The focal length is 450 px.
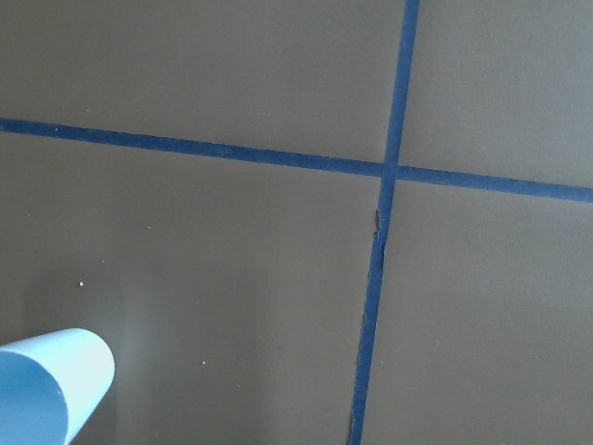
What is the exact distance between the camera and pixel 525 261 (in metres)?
0.321

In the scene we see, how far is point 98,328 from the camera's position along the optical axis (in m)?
0.330

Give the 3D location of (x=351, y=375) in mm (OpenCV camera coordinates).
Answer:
(40, 112, 327)

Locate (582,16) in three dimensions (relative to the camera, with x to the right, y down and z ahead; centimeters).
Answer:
(20.3, -14.5, 31.3)

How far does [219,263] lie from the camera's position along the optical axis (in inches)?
12.84

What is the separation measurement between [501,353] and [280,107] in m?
0.240

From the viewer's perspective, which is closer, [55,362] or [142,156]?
[55,362]

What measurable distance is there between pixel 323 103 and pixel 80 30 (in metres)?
0.184

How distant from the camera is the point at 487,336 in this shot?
12.75 inches

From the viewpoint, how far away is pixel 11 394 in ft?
0.967

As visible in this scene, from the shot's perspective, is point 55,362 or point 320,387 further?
point 320,387

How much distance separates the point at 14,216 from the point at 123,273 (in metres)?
0.091

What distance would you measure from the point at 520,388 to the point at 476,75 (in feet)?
0.748

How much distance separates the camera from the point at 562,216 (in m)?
0.319

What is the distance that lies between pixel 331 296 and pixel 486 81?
190 mm

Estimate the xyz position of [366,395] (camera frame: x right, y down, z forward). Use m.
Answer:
(0.052, 0.127, 0.328)

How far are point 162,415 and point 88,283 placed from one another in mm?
112

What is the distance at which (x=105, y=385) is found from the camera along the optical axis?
0.310 meters

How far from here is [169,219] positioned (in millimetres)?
326

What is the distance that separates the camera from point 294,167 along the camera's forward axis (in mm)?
322
